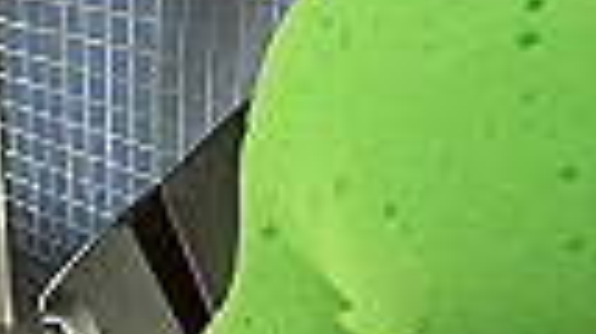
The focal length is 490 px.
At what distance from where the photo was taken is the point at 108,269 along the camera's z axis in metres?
0.507

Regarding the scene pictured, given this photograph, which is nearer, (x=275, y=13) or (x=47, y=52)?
(x=275, y=13)

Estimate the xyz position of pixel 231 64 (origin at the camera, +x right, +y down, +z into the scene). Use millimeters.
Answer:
(-94, -148, 698)

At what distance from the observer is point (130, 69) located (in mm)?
808

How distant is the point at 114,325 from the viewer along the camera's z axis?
519 mm

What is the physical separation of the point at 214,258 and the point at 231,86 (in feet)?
1.026

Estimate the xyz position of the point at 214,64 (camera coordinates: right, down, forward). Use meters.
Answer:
(-0.120, -0.151, 0.715)

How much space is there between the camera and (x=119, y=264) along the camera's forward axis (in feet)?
1.623

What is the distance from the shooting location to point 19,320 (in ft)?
3.953

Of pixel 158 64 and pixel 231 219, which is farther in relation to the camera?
pixel 158 64

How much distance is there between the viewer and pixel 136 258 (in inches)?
18.87

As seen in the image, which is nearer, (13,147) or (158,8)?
(158,8)

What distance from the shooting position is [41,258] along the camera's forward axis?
3.579ft

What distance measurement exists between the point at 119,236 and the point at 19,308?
88.3 cm

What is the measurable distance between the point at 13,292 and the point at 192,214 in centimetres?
92.1

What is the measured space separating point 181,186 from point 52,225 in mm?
673

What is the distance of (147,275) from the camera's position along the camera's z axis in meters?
0.474
